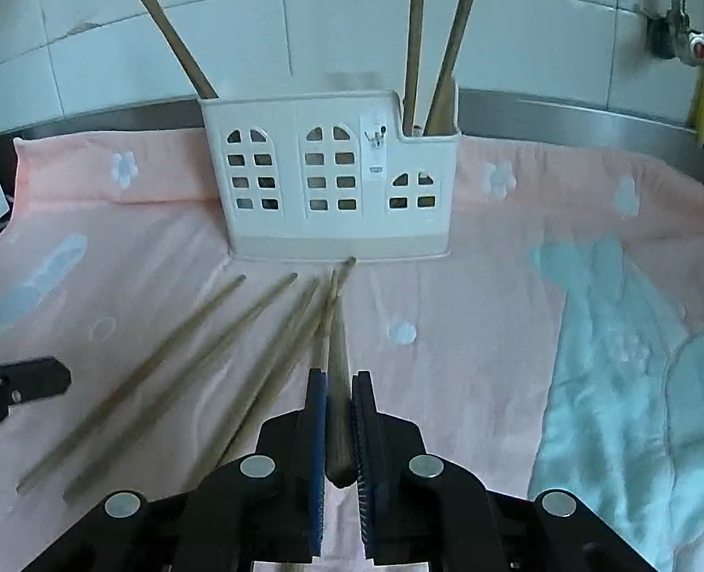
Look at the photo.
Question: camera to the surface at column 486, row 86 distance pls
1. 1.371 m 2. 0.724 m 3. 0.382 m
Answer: 3. 0.382 m

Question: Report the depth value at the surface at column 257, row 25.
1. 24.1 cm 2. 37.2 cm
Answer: 2. 37.2 cm

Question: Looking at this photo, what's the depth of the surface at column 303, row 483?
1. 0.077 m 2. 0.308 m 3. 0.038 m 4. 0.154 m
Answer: 1. 0.077 m

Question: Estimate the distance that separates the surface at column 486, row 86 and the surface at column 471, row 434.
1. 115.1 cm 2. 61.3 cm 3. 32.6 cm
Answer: 3. 32.6 cm

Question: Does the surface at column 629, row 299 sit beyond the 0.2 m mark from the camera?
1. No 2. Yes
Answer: 2. Yes

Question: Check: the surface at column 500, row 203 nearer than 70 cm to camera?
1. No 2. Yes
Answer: 2. Yes

